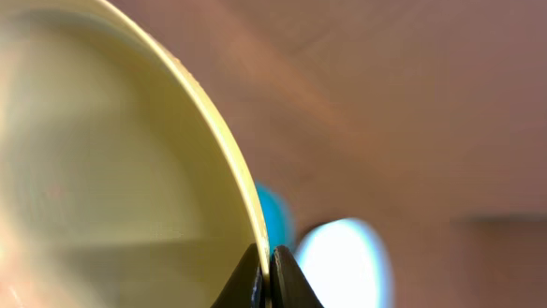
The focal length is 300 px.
the yellow-green plate seen at (93, 169) observed depth	4.8 inches
lens-to-pixel (255, 116) distance	13.8 inches
pixel (133, 200) camera distance	4.7 inches
depth of pixel (261, 94)	14.3 inches
depth reading for pixel (61, 62)	4.5 inches
distance camera to pixel (450, 7)	13.6 inches
pixel (255, 116) → the yellow-green plate seen at (93, 169) length	9.5 inches
